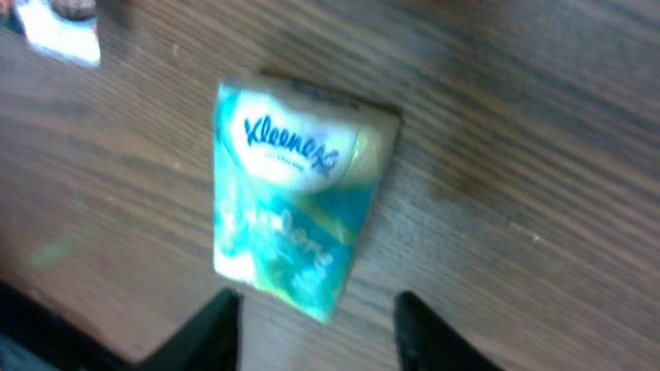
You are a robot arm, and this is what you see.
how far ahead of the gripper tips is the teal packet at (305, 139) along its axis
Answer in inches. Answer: 0.7 inches forward.
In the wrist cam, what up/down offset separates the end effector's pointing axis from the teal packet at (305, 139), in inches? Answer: Move 1.7 inches up.
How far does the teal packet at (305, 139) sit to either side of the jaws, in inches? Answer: Probably 0.2 inches left.
